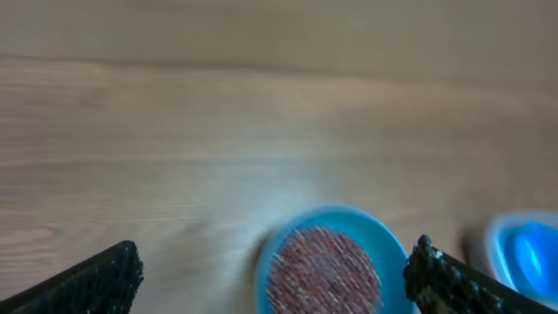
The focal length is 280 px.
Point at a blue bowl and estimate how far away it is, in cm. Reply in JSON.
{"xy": [343, 218], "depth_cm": 33.4}
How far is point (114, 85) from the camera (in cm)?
43.3
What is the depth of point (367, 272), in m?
0.344
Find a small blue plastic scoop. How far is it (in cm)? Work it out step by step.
Position in the image: (535, 241)
Edge pixels: (535, 222), (535, 293)
Span in pixels = 293 − 222 = 71 px
Physical span ≈ 9.2 cm
Depth = focal length × physical span / span in pixels = 280 × 9.2 / 71 = 36.3 cm
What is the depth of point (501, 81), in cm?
57.0
